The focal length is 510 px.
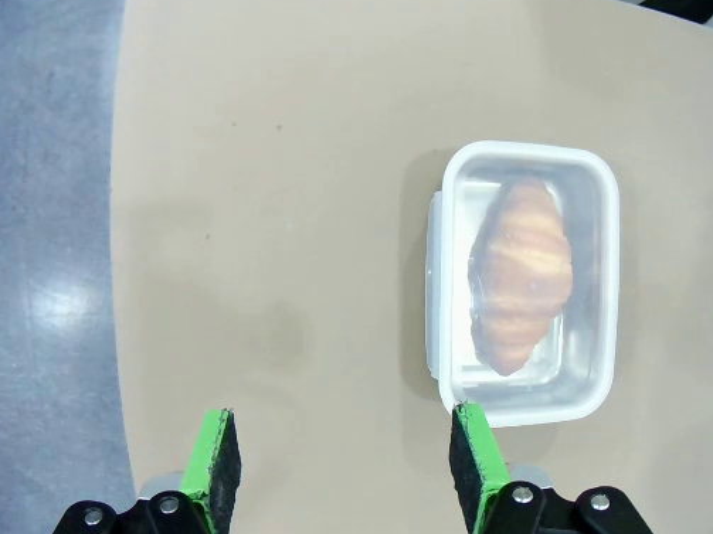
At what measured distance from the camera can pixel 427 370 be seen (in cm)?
38.5

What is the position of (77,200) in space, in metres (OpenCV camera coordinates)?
(-0.710, -0.175, 1.173)

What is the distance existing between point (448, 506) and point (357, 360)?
0.148 metres

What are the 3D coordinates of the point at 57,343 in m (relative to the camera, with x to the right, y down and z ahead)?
(-0.780, 0.190, 1.175)

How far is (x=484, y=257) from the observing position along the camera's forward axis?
15.04 inches

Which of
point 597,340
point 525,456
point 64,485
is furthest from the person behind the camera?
point 64,485

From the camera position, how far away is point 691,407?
0.412m

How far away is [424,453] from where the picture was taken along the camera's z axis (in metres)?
0.386

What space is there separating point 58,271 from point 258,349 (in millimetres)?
1060

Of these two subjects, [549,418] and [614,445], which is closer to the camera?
[549,418]

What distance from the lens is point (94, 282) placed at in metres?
1.181

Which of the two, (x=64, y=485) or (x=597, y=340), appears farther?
(x=64, y=485)

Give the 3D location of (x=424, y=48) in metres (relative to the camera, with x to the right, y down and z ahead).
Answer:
(0.052, -0.171, 0.376)

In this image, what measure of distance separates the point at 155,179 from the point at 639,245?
0.399 meters

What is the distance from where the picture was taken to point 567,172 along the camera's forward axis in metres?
0.377

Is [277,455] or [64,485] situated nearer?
[277,455]

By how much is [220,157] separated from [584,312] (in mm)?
302

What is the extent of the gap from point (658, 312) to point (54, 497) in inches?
59.01

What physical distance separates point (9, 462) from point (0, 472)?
56mm

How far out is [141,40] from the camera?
0.355 meters

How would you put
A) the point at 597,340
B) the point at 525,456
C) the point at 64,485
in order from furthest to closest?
1. the point at 64,485
2. the point at 525,456
3. the point at 597,340

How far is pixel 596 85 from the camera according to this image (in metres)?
0.390

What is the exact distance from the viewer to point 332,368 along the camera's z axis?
0.377 m
